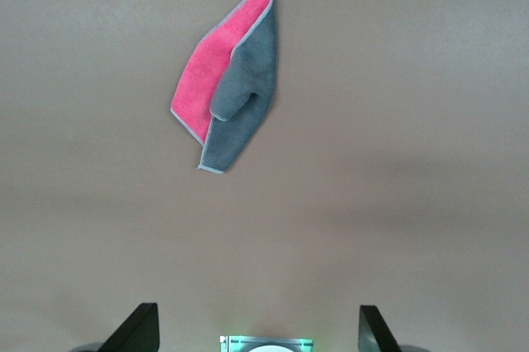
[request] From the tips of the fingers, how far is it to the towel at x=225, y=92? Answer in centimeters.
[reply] 41.5 centimeters
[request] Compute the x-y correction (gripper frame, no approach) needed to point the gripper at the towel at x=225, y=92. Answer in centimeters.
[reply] 7.6 centimeters left, 16.3 centimeters up
